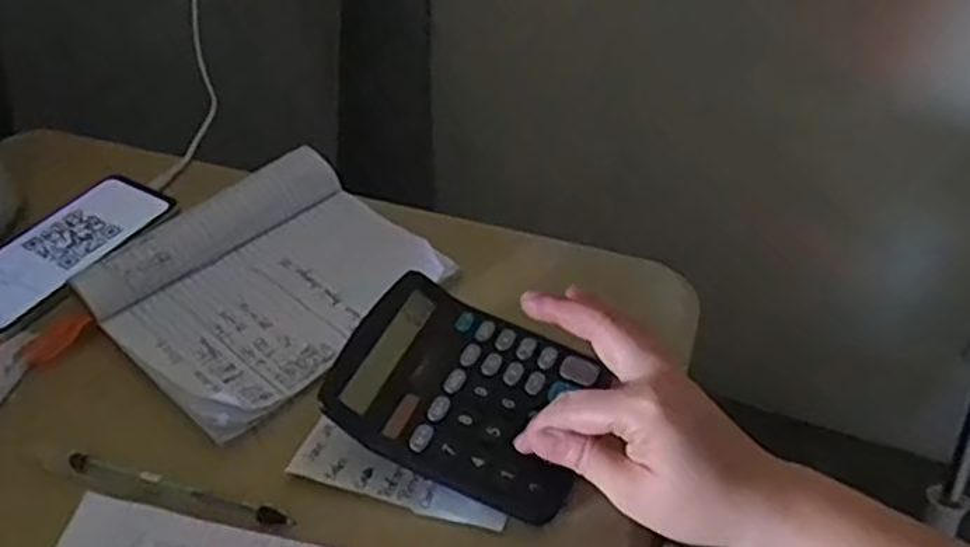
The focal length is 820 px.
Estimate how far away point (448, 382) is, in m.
0.455
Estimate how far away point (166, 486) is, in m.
0.443
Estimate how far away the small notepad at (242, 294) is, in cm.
54.7
